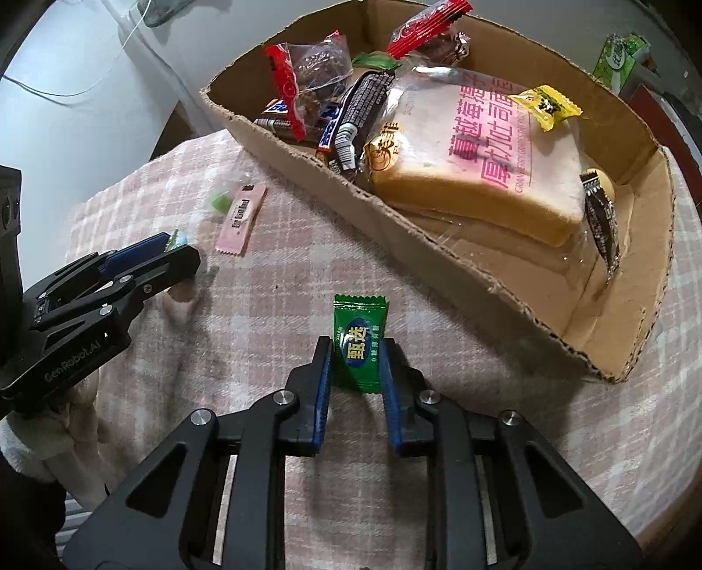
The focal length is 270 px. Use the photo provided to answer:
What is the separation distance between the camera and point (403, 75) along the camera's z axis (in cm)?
11.5

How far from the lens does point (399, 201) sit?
12.7 centimetres

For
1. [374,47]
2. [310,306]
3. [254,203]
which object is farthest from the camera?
[374,47]

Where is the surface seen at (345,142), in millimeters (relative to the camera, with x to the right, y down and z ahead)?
(-3, -64, 116)

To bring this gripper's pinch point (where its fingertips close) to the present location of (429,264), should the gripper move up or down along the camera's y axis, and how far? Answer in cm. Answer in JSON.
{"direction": "up", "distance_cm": 4.1}

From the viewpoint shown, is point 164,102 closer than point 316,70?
No

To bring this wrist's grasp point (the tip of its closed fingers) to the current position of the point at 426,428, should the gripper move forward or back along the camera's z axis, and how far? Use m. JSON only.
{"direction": "back", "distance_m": 0.061}

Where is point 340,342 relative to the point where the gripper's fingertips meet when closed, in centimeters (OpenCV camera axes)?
(-0.7, -0.6, -0.3)

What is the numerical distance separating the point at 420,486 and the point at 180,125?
85.8cm

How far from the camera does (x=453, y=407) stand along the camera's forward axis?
2.80 inches

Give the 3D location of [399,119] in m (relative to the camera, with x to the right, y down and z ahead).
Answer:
(0.022, -0.075, 0.112)

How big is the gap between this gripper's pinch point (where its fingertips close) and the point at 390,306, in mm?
29

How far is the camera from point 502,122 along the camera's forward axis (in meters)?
0.10

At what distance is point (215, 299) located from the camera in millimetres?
152

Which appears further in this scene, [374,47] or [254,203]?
[374,47]

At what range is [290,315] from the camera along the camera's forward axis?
0.465 ft

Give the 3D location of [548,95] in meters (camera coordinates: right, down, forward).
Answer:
(0.104, -0.097, 0.090)

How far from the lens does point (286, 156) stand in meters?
0.10

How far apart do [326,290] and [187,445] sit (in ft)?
0.34

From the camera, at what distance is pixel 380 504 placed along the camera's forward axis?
0.346 ft

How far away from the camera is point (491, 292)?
0.07 meters

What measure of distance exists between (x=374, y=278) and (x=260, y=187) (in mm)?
99

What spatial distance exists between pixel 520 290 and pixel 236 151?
21.6cm

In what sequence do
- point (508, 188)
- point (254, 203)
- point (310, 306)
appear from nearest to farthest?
1. point (508, 188)
2. point (310, 306)
3. point (254, 203)

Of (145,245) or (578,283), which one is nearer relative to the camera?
(578,283)

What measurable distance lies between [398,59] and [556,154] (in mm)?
99

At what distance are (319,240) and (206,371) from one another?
0.11 m
